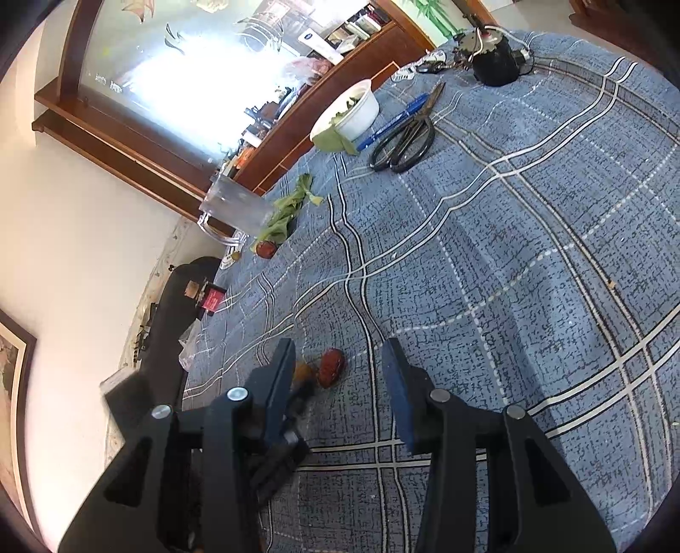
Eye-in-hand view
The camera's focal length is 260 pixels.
- the surface at (393, 464) depth (from camera): 0.119 metres.
- lens-to-surface at (245, 149) distance: 0.935 metres.
- the surface at (338, 490) distance from viewpoint: 0.134 metres.
- camera-nearest of the surface at (434, 235) and the surface at (250, 391): The surface at (250, 391).
- the surface at (360, 460) observed depth: 0.140 metres.
- Distance (the surface at (245, 149), the surface at (389, 471)): 1.118 metres.
